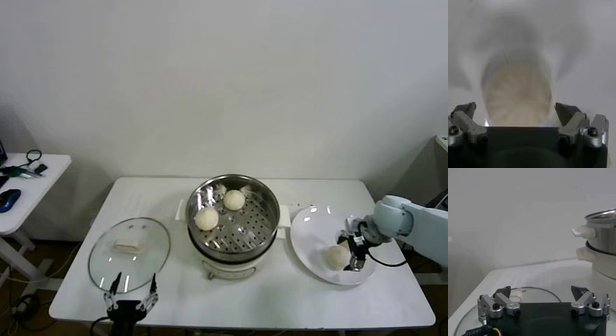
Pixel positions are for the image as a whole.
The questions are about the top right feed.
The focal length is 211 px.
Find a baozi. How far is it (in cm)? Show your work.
Position in the image: (515, 91)
Opposite edges: (482, 93), (551, 93)
Size in the image = 551 - 482 = 69 px
True size ≈ 8.3 cm
Distance from the camera = focal length · true size / size in the image = 211 · 8.3 / 69 = 25.4 cm
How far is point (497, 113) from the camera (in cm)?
25.8
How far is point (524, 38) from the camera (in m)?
0.265
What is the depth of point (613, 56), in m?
0.280
